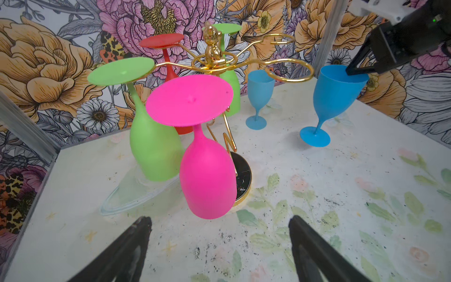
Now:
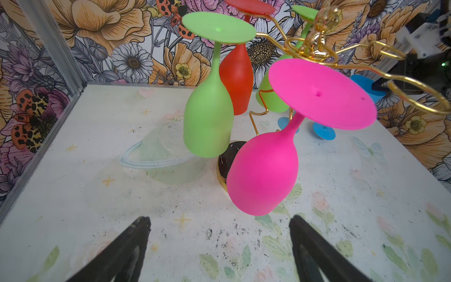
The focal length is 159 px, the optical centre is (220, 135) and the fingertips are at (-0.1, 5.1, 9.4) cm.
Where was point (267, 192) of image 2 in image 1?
[212, 192]
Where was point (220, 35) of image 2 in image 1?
[127, 76]
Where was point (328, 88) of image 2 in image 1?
[202, 93]
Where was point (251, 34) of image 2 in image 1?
[149, 67]
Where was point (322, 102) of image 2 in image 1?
[197, 105]
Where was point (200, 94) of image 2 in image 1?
[135, 128]
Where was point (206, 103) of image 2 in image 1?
[143, 134]
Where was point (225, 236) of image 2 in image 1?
[212, 249]
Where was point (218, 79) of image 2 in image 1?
[144, 110]
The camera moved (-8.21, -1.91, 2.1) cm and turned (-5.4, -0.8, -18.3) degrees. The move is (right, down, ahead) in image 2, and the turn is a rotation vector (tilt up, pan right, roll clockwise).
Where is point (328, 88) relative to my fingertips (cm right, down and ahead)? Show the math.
Same point in image 1: (202, 93)
Lens distortion: small
Corrected for the turn = (202, 93) rotated by (5.4, 0.8, 18.3) degrees = (221, 73)
Parallax in x = 221 - 328 = -107 px
Pixels from centre = 221 - 220 = 1 px
Depth = (focal length · move right - pixels from centre · move ahead) / parallax = (159 · (-8.21) - 1 · 2.1) / (-107) = (-1305.39 - 2.1) / (-107) = -1307.49 / (-107) = 12.2 cm
Right of the camera ≈ 8.4 cm
Down from the camera ≈ -3.4 cm
From the fingertips = (right, down, depth) - fingertips = (8.4, -3.4, 12.2) - (-0.1, 5.1, 9.4) = (8.5, -8.5, 2.8) cm
Would closing now pinch that exact spot? no
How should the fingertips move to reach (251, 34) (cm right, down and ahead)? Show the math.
Same point in image 1: (149, 67)
Lens distortion: small
Corrected for the turn = (149, 67) rotated by (5.4, 0.8, 18.3) degrees = (176, 29)
Parallax in x = 176 - 251 = -75 px
Pixels from centre = 176 - 220 = -44 px
Depth = (focal length · move right - pixels from centre · move ahead) / parallax = (159 · (-8.21) - (-44) · 2.1) / (-75) = (-1305.39 - (-92.4)) / (-75) = -1212.99 / (-75) = 16.2 cm
Right of the camera ≈ 3.2 cm
Down from the camera ≈ -9.6 cm
From the fingertips = (right, down, depth) - fingertips = (3.2, -9.6, 16.2) - (-0.1, 5.1, 9.4) = (3.3, -14.7, 6.8) cm
Would closing now pinch that exact spot? no
